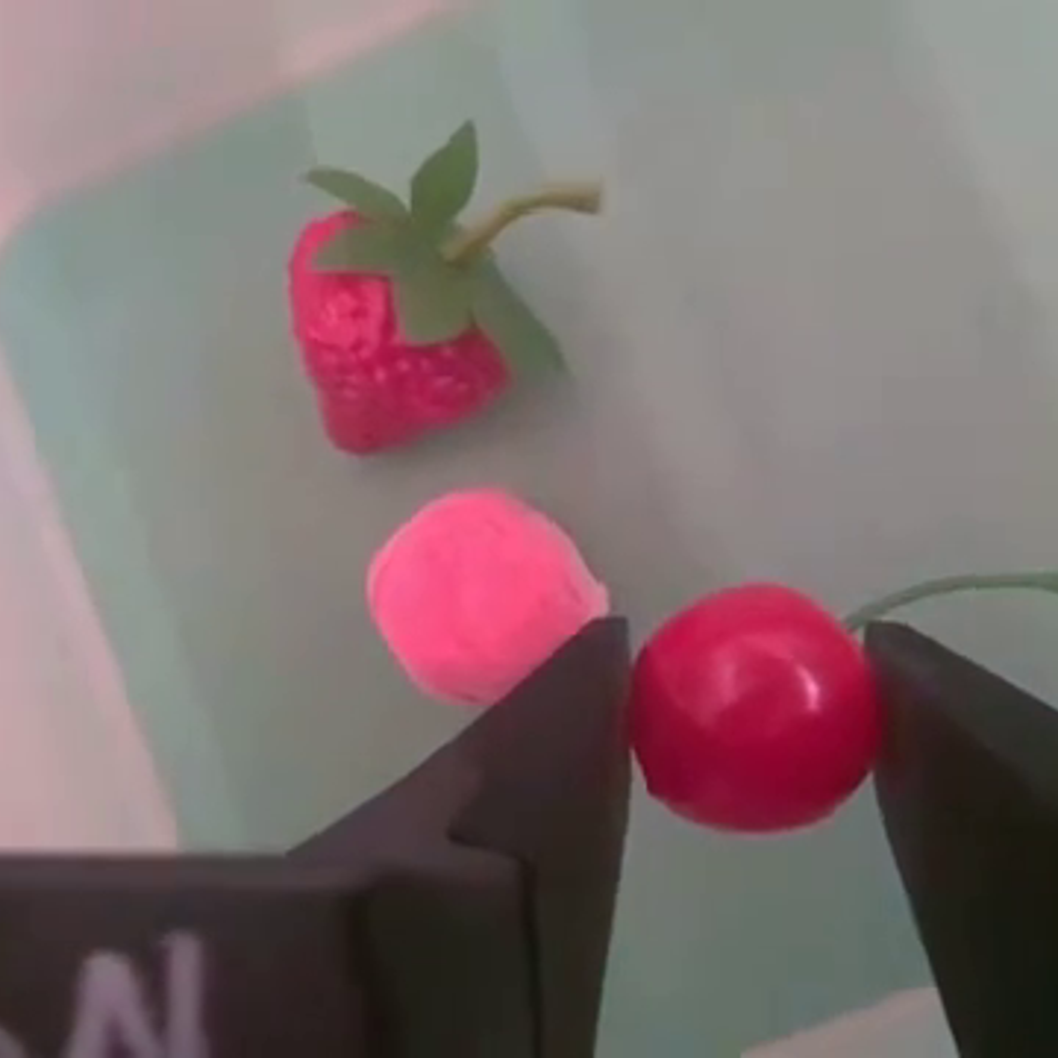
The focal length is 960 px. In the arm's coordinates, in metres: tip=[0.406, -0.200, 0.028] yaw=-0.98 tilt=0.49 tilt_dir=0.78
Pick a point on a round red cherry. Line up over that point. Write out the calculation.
Round red cherry: pixel (756, 706)
Spot straight below the gripper: (737, 689)
Gap right in the picture ≈ 0.002 m
Gap up in the picture ≈ -0.001 m
Picture right, in the arm's axes = (cos(yaw), sin(yaw)) = (cos(-0.98), sin(-0.98)) = (0.557, -0.830)
Picture up, in the arm's axes = (-sin(yaw), cos(yaw)) = (0.830, 0.557)
Move = gap right * picture right + gap up * picture up = 0.002 * (0.557, -0.830) + (-0.001) * (0.830, 0.557) = (0.000, -0.002) m
Target = tip + move = (0.406, -0.200) + (0.000, -0.002) = (0.406, -0.202) m
Distance to move = sqrt(0.000^2 + (-0.002)^2) = 0.002 m
Lined up before moving (within 0.02 m)? 0.002 < 0.02, so yes
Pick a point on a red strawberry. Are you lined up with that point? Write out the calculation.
Red strawberry: pixel (386, 339)
Spot straight below the gripper: (737, 689)
Gap right in the picture ≈ -0.046 m
Gap up in the picture ≈ 0.045 m
Picture right, in the arm's axes = (cos(yaw), sin(yaw)) = (cos(-0.98), sin(-0.98)) = (0.557, -0.830)
Picture up, in the arm's axes = (-sin(yaw), cos(yaw)) = (0.830, 0.557)
Move = gap right * picture right + gap up * picture up = -0.046 * (0.557, -0.830) + 0.045 * (0.830, 0.557) = (0.012, 0.063) m
Target = tip + move = (0.406, -0.200) + (0.012, 0.063) = (0.418, -0.137) m
Distance to move = sqrt(0.012^2 + 0.063^2) = 0.064 m
Lined up (within 0.02 m)? 0.064 >= 0.02, so no
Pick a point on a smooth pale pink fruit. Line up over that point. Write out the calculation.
Smooth pale pink fruit: pixel (477, 592)
Spot straight below the gripper: (737, 689)
Gap right in the picture ≈ -0.033 m
Gap up in the picture ≈ 0.011 m
Picture right, in the arm's axes = (cos(yaw), sin(yaw)) = (cos(-0.98), sin(-0.98)) = (0.557, -0.830)
Picture up, in the arm's axes = (-sin(yaw), cos(yaw)) = (0.830, 0.557)
Move = gap right * picture right + gap up * picture up = -0.033 * (0.557, -0.830) + 0.011 * (0.830, 0.557) = (-0.009, 0.034) m
Target = tip + move = (0.406, -0.200) + (-0.009, 0.034) = (0.397, -0.166) m
Distance to move = sqrt((-0.009)^2 + 0.034^2) = 0.035 m
Lined up before moving (within 0.02 m)? 0.035 >= 0.02, so no
